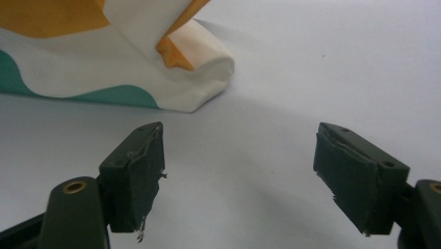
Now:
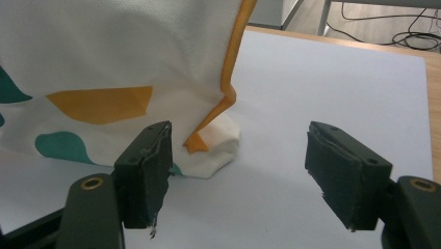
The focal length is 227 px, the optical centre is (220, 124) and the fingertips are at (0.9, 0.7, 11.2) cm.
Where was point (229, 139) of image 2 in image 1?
[221, 57]
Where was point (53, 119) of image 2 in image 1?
out of view
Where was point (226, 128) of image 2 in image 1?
[215, 45]
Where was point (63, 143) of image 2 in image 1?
out of view
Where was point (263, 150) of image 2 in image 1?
[263, 81]
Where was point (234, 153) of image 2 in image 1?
[227, 81]
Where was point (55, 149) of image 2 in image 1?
out of view
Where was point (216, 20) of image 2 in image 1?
out of view
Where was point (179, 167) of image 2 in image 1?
[153, 97]
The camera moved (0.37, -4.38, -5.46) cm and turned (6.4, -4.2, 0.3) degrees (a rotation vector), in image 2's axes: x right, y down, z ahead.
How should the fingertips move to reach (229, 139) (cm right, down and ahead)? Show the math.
In image 1: (221, 57)
Lens distortion: small
With the camera's turn undone = (221, 57) rotated by (-6.4, 4.2, -0.3) degrees = (237, 84)
Shift in y = 84 - 139 = -55 px
Pixels from centre = 84 - 124 = -40 px
Depth = (focal length * move down - pixels from centre * move ahead) / shift = (227 * (-4.38) - (-40) * (-5.46)) / (-55) = (-994.26 - 218.4) / (-55) = -1212.66 / (-55) = 22.0 cm
Right of the camera = (x - centre x) * depth / focal length = (229 - 220) * 22.0 / 227 = 0.9 cm
Down from the camera = (y - centre y) * depth / focal length = (139 - 124) * 22.0 / 227 = 1.5 cm
From the fingertips = (right, down, depth) - fingertips = (0.9, 1.5, 22.0) - (0.9, 0.7, 11.2) = (0.0, 0.8, 10.8) cm
If I closed now, would that point be between the fingertips? no
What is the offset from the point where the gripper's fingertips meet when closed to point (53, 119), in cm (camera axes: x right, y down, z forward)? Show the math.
In image 1: out of view, so can't triangulate
Depth: about 21.7 cm
Right of the camera: about -16.1 cm
Down from the camera: about -0.4 cm
From the fingertips = (right, down, depth) - fingertips = (-16.1, -0.4, 21.7) - (0.9, 0.7, 11.2) = (-17.0, -1.1, 10.5) cm
If I closed now, would that point be between the fingertips? no
